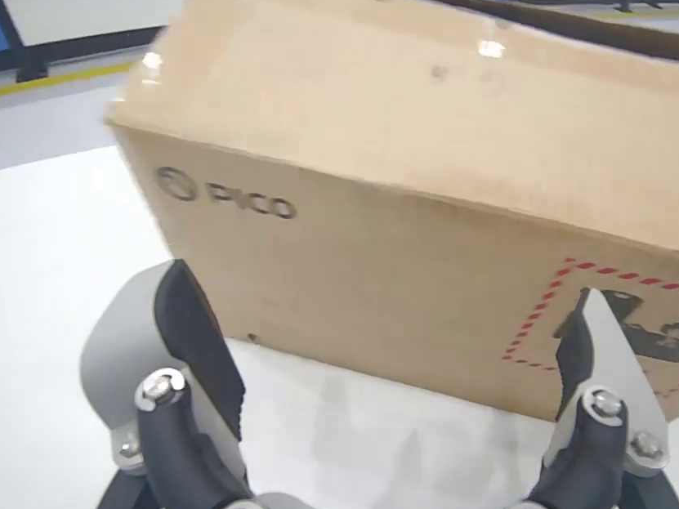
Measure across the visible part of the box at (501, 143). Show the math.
Actual size: about 23.6 cm
Endpoints: (454, 395), (527, 5)
Apparent size = sqrt((527 - 454)^2 + (395 - 5)^2) = 397 px
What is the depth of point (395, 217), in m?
0.15
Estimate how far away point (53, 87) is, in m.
1.63
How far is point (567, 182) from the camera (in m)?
0.15
